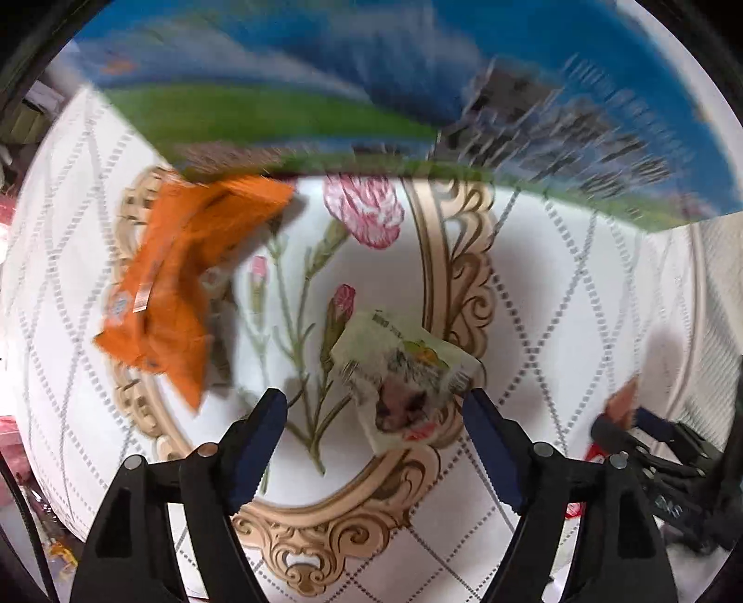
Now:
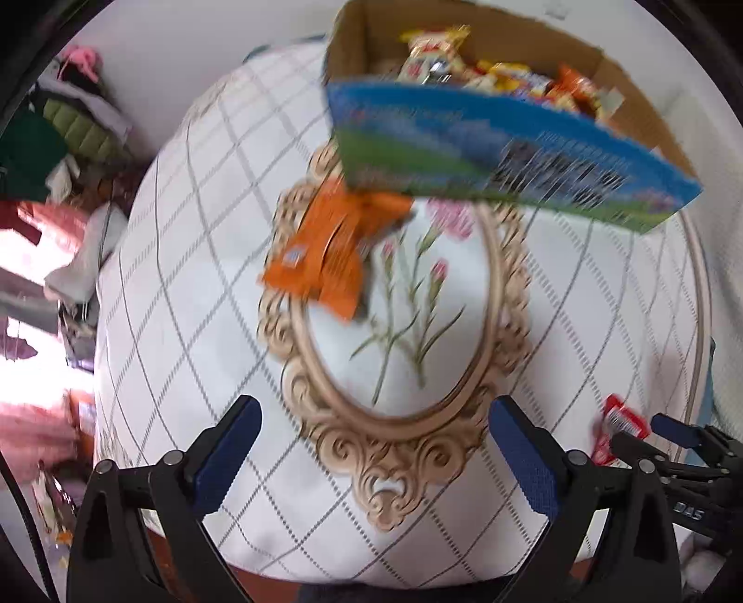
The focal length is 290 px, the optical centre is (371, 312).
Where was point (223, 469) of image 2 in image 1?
on the gripper
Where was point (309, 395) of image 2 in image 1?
hidden
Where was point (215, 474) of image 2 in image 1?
on the gripper
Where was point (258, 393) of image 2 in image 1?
hidden
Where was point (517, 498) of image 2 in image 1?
[455, 562]
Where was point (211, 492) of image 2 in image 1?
on the gripper
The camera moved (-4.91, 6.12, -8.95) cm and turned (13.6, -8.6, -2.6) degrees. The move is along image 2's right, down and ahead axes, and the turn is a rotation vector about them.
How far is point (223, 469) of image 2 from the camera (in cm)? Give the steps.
In image 1: it moves with the camera, so can't triangulate
Depth ≈ 6.8 cm
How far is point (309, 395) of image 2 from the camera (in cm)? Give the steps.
In image 1: hidden, so can't triangulate
Depth ≈ 20.6 cm
